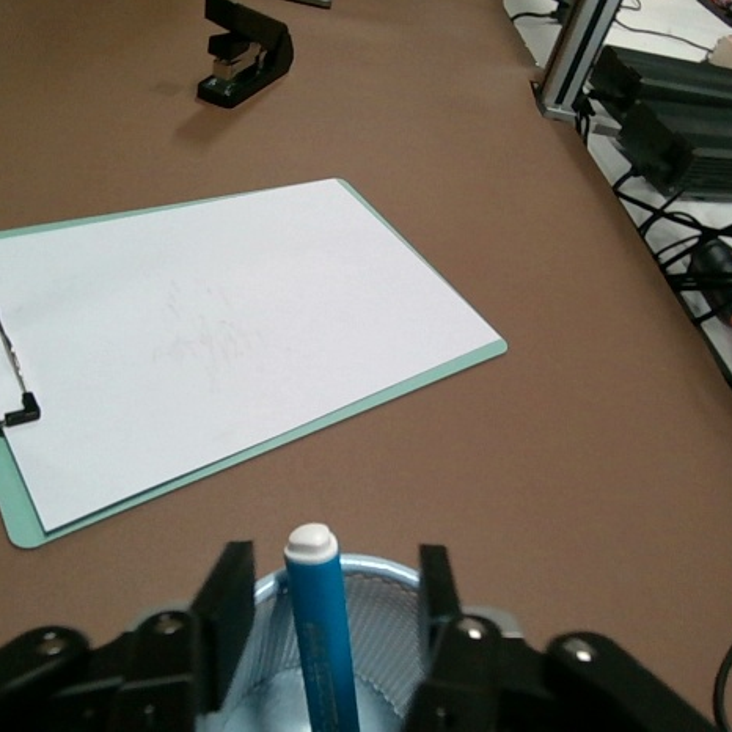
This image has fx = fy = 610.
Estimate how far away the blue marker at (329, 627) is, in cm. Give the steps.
Actual size ≈ 1.5 cm
Edges: (295, 633), (349, 625)
Apparent size = sqrt((349 - 295)^2 + (633 - 625)^2) = 55 px
Distance from the camera = focal length * actual size / apparent size = 610 * 1.5 / 55 = 16.6 cm
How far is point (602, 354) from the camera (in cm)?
44.2
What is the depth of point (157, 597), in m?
0.257
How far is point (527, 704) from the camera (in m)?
0.105
